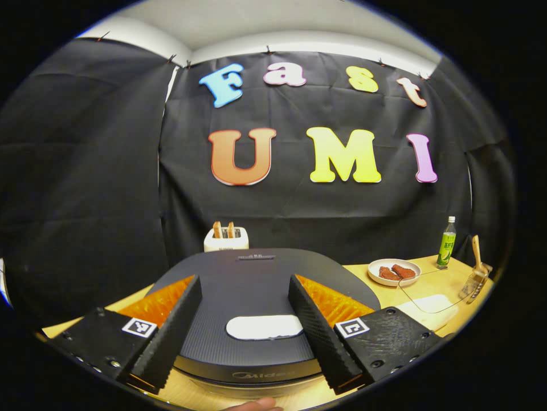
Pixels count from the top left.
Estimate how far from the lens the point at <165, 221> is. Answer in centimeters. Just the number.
77.5
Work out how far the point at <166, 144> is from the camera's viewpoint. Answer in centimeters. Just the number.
75.6
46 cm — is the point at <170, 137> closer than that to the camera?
No.
